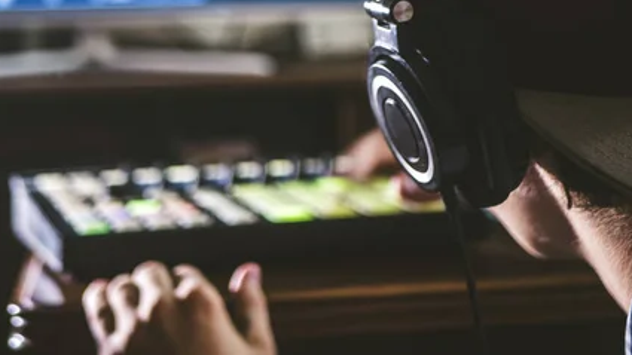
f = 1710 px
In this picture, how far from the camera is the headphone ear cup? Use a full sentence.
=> Relative to the camera, the headphone ear cup sits at a depth of 0.801 meters.
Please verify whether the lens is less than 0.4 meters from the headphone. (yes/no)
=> no
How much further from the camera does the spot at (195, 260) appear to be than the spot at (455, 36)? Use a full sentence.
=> Seen from the camera, the spot at (195, 260) lies further off than the spot at (455, 36) by about 0.162 meters.
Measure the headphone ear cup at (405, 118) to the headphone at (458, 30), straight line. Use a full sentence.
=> Between the headphone ear cup at (405, 118) and the headphone at (458, 30), the distance is 0.057 meters.
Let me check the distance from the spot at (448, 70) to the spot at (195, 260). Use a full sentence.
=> distance from the spot at (448, 70) to the spot at (195, 260) is roughly 0.229 meters
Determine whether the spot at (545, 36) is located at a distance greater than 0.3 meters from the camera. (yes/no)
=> yes
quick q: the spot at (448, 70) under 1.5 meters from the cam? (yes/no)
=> yes
